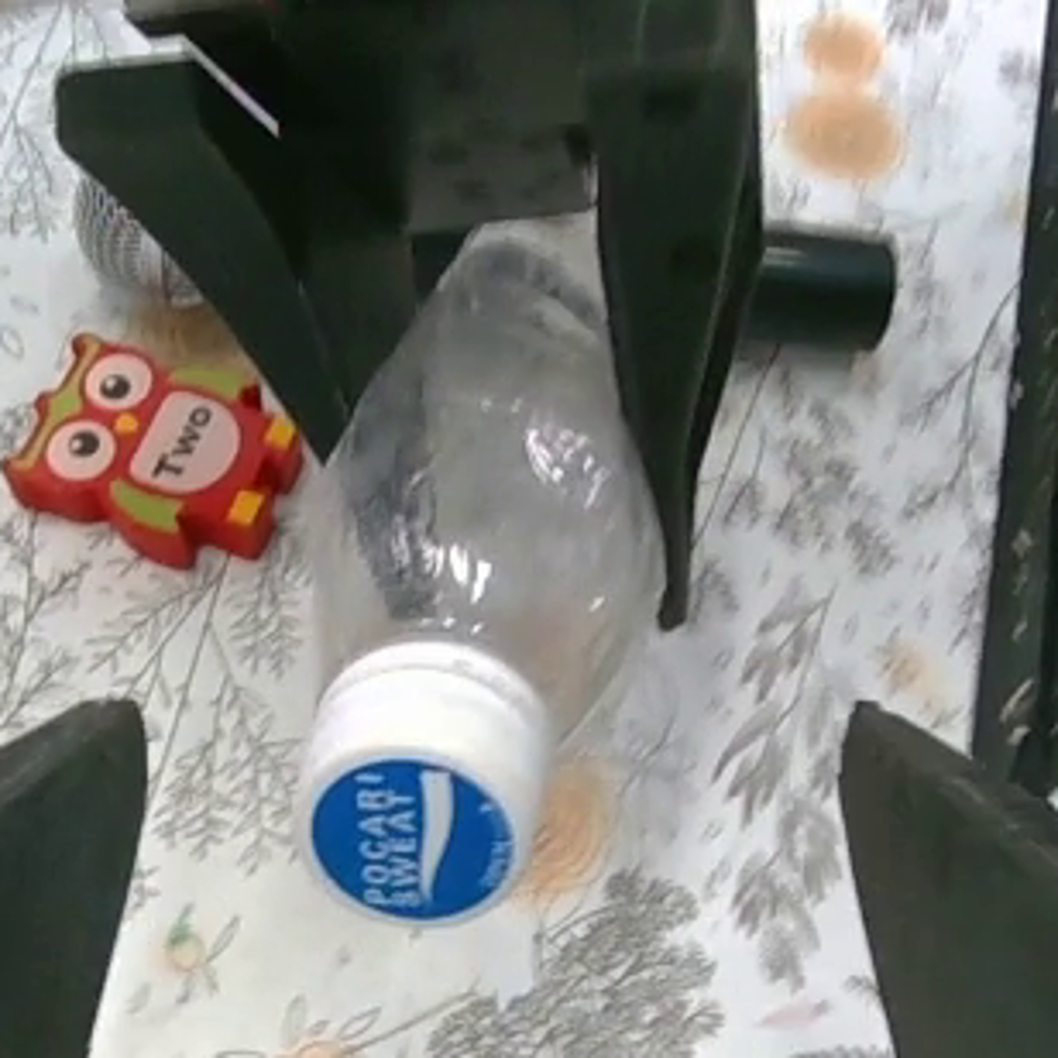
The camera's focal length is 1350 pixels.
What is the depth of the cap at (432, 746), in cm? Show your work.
Actual span ≈ 3.5 cm
Edges: (389, 917), (458, 644)
Span in pixels = √((458 − 389)² + (917 − 644)²) = 282 px
Depth = focal length × actual span / span in pixels = 1350 × 3.5 / 282 = 16.8 cm
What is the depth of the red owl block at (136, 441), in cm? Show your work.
Actual span ≈ 7.0 cm
Edges: (39, 400), (272, 500)
Span in pixels = √((272 − 39)² + (500 − 400)²) = 254 px
Depth = focal length × actual span / span in pixels = 1350 × 7.0 / 254 = 37.2 cm
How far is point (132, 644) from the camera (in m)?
0.351
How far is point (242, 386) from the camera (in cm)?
36.6
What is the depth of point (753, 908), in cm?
33.3
